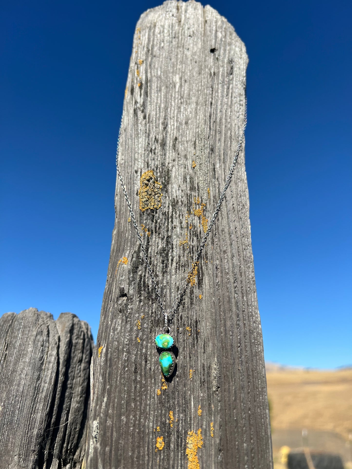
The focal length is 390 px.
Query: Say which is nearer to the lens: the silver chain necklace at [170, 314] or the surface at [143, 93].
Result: The silver chain necklace at [170, 314] is closer to the camera.
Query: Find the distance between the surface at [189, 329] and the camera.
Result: I'd say 27.7 cm.
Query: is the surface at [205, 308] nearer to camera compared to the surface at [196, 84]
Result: Yes.
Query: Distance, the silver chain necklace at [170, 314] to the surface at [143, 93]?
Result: About 19.5 cm apart.
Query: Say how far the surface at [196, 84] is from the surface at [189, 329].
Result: That's roughly 21.2 cm.
